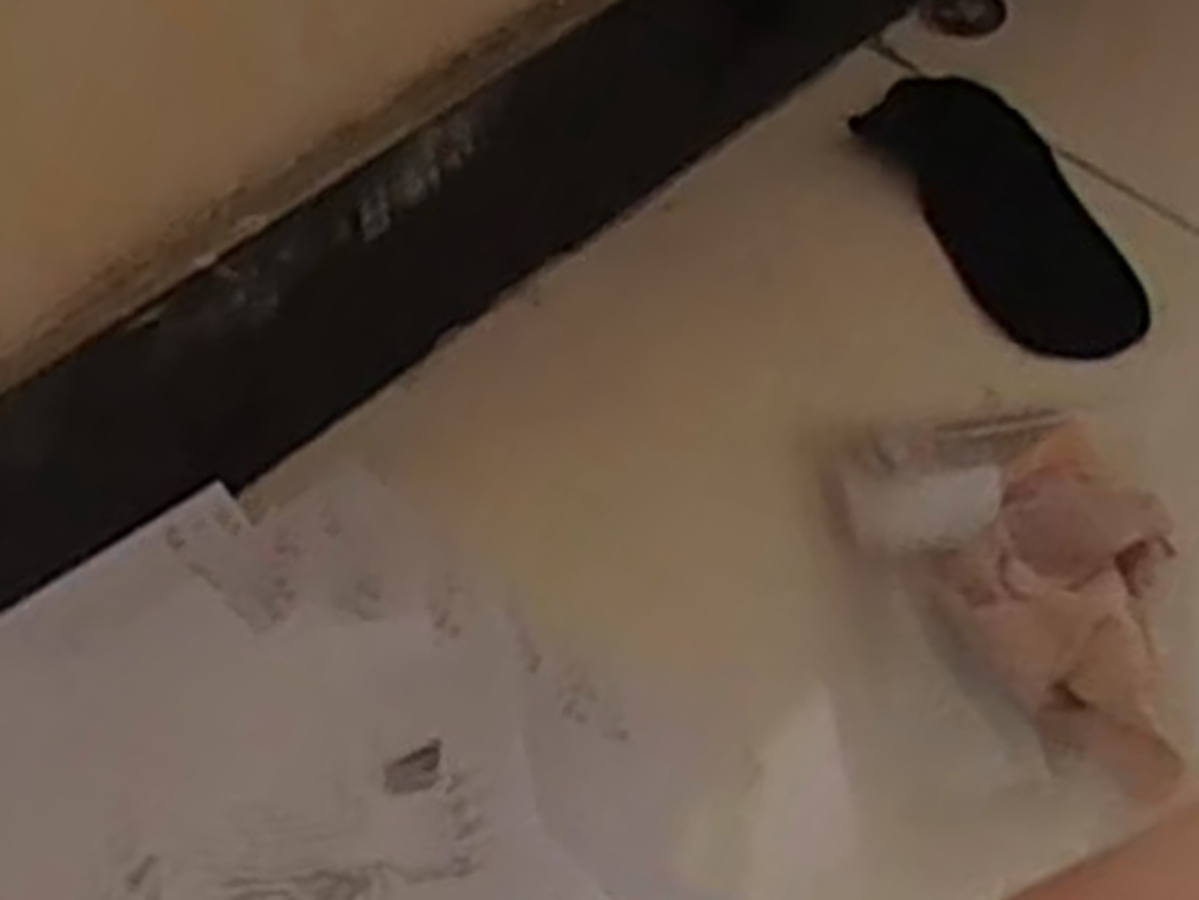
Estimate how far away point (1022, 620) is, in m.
0.58
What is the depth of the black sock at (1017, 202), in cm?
76.4
